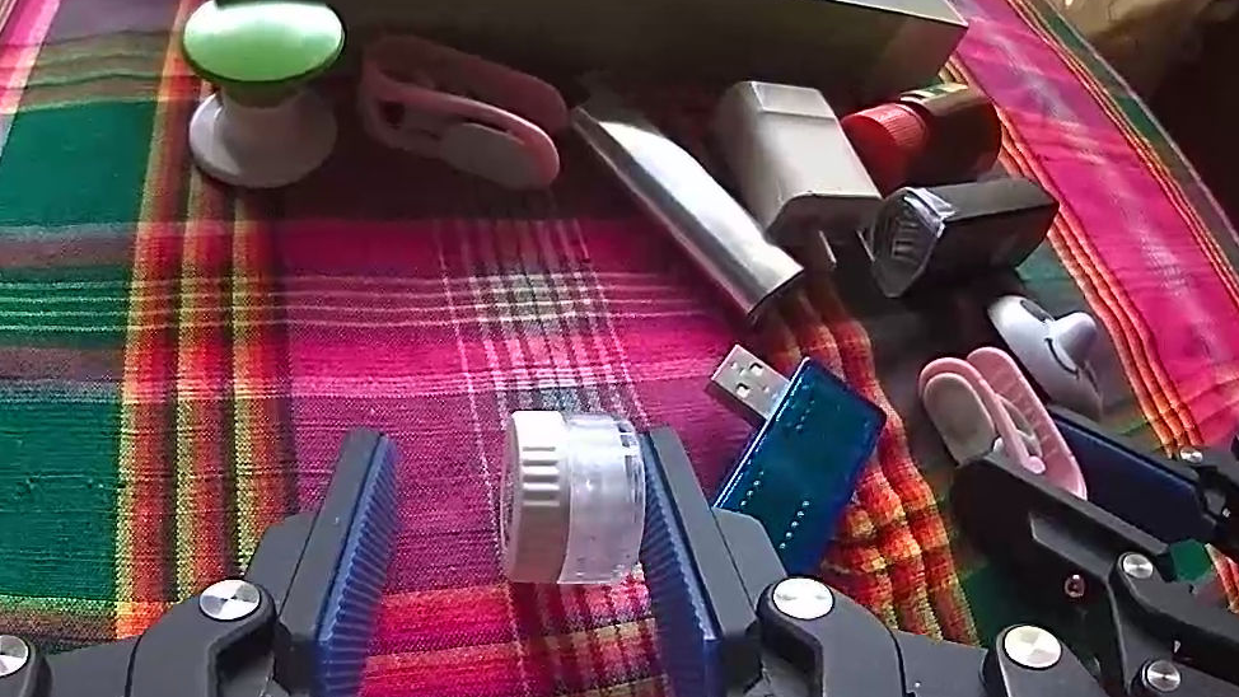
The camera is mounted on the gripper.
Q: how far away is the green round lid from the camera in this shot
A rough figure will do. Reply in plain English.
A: It's 14 cm away.
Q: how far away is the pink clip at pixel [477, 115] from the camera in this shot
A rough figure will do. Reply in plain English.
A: It's 17 cm away.
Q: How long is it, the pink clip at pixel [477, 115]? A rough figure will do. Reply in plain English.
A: around 4 cm
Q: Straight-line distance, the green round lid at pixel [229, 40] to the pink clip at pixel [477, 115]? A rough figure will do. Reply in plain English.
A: Just about 6 cm.
